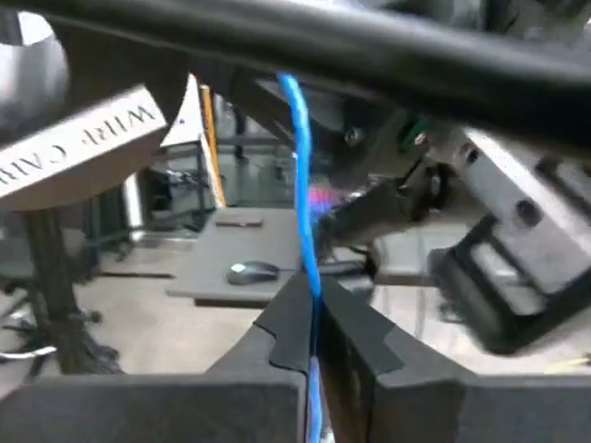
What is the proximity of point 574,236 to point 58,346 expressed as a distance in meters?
0.634

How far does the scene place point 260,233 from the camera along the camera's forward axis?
1230 mm

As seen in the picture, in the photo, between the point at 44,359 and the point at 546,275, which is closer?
the point at 546,275

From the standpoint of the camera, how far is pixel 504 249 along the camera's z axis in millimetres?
110

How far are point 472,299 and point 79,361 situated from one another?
60.9 cm

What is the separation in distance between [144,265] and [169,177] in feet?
3.023

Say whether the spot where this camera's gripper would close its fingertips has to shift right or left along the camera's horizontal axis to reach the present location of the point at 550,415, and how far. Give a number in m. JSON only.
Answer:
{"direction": "right", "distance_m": 0.017}

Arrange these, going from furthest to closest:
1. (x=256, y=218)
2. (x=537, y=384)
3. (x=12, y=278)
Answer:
(x=12, y=278) > (x=256, y=218) > (x=537, y=384)

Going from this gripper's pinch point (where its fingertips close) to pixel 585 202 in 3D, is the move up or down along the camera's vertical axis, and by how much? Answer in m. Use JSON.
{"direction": "up", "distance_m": 0.023}

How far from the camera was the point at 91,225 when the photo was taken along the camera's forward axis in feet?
8.765

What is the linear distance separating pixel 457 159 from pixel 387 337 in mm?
70

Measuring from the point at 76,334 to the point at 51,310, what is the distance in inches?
1.93

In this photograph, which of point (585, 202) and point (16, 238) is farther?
point (16, 238)

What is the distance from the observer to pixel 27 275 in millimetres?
1578

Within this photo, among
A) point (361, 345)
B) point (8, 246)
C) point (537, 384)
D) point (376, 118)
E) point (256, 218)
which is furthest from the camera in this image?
point (8, 246)

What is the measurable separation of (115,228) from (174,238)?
23.60 inches

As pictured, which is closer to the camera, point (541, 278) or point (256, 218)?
point (541, 278)

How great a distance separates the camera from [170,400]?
0.034 metres

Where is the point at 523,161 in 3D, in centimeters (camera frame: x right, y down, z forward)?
(5.9, -1.5, 10.5)

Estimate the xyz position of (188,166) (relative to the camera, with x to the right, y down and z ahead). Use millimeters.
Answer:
(-964, -495, 3548)

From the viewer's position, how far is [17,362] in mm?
1929

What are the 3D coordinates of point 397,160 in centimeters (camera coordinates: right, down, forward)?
(3.2, -1.9, 12.6)

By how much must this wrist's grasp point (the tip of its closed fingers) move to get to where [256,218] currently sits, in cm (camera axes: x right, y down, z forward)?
(-13.7, -2.9, 123.4)

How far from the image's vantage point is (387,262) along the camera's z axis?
90.3 cm

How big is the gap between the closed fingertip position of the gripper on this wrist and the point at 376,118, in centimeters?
5.3

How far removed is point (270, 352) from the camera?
0.209ft

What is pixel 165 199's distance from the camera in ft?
11.720
